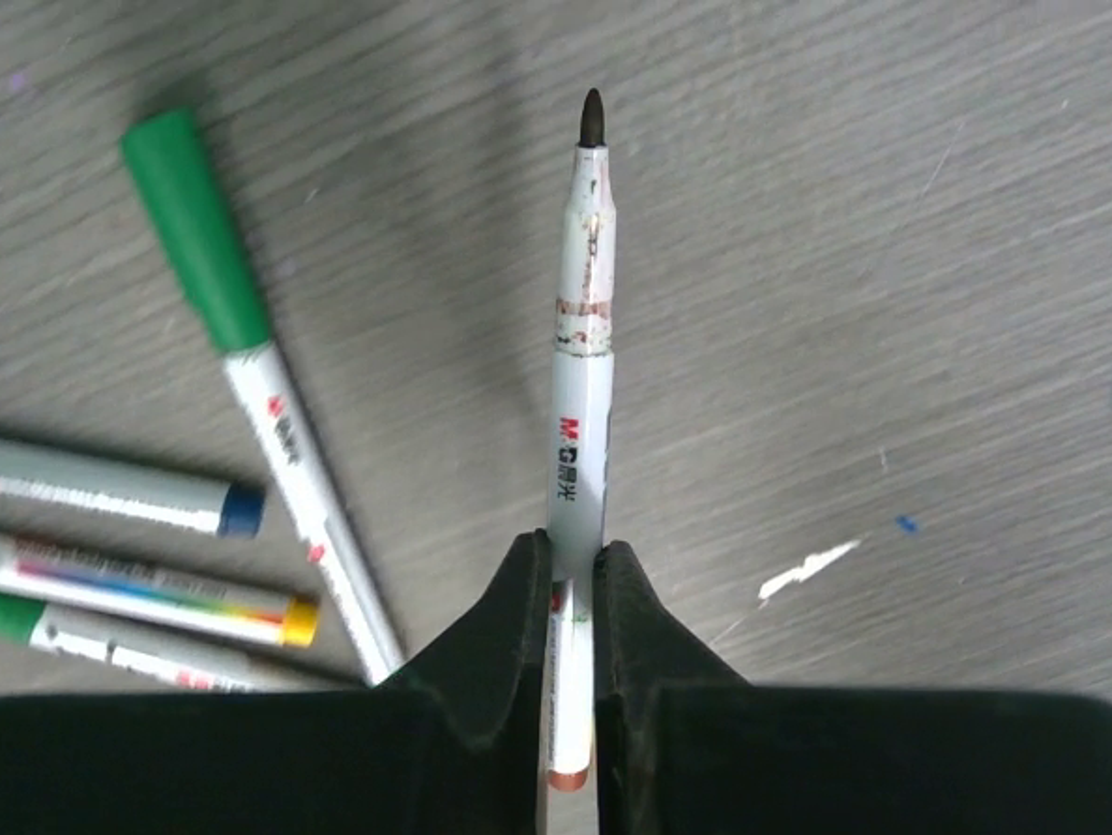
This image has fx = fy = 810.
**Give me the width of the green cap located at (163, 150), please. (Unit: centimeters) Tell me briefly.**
I'd say 1.2 cm.

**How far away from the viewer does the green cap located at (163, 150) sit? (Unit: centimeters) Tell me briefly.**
It's about 13.0 cm away.

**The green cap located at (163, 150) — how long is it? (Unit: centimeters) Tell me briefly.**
4.0 cm, roughly.

